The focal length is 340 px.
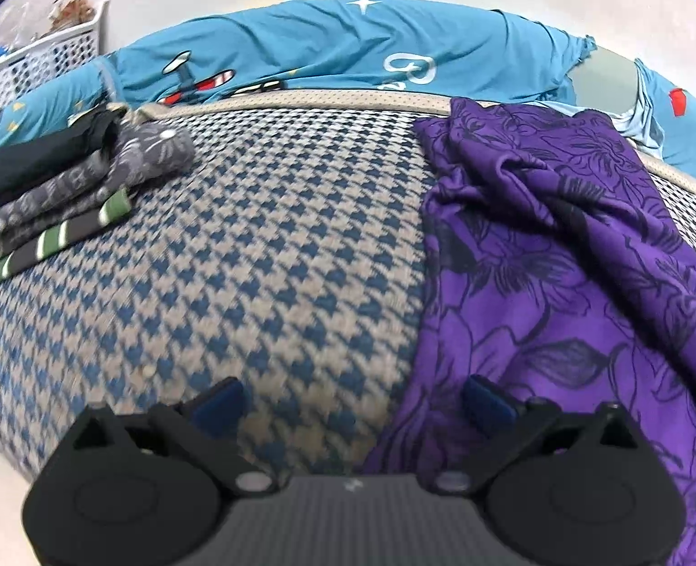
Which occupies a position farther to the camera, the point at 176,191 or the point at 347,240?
the point at 176,191

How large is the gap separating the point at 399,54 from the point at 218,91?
0.962 ft

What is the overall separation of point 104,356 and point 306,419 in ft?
0.427

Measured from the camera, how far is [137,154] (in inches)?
10.33

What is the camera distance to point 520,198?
0.649 feet

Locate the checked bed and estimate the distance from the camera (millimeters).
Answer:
(272, 244), 230 millimeters

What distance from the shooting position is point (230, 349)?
169 mm

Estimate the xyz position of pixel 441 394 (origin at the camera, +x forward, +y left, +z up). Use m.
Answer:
(0.137, -0.041, -0.048)

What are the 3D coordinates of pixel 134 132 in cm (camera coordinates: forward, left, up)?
(27.0, 21.7, 15.7)

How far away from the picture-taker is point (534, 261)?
0.193 meters

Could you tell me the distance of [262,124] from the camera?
39.2 cm

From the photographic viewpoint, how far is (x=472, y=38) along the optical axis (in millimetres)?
366

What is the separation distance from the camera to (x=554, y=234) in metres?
0.209

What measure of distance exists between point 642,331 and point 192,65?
0.686 m

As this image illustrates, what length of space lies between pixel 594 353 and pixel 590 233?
0.267ft

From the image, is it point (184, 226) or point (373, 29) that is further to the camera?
point (373, 29)

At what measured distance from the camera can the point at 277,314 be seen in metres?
0.186

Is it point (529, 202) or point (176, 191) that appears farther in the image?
point (176, 191)
